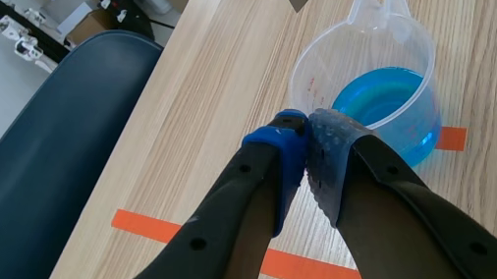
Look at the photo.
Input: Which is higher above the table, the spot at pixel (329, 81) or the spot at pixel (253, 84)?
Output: The spot at pixel (329, 81)
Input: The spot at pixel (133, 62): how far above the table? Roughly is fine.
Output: About 2 cm
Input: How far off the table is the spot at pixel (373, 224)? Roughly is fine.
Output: About 17 cm
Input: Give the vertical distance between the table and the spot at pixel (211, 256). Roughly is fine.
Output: About 21 cm
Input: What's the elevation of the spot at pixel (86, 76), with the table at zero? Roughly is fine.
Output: About 5 cm
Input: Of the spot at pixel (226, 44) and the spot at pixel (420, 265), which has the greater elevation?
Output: The spot at pixel (420, 265)
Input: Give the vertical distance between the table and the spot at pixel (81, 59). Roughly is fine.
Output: About 6 cm
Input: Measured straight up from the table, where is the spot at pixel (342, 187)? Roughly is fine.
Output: About 17 cm
